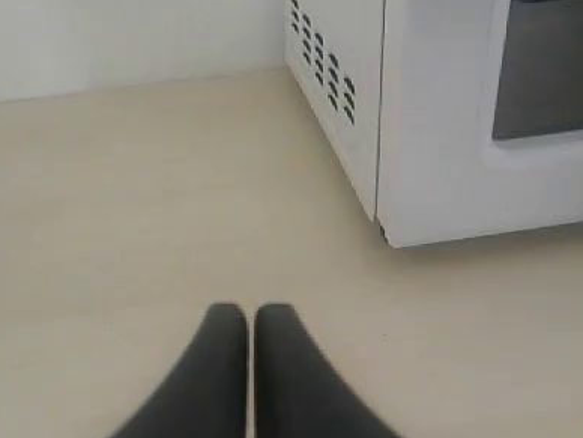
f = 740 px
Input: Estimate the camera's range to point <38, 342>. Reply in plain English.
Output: Maybe 394 millimetres.
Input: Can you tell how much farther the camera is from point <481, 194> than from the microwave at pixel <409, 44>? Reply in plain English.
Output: Depth difference is 64 millimetres.
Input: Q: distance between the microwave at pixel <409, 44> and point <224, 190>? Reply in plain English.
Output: approx 205 millimetres
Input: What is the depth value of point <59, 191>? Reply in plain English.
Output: About 521 millimetres from the camera.
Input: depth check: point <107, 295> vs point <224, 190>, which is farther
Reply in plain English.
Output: Point <224, 190> is the more distant one.
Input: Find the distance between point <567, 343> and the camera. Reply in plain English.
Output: The camera is 382 millimetres from point <567, 343>.
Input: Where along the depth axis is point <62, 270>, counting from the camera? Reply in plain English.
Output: I'd estimate 446 millimetres.
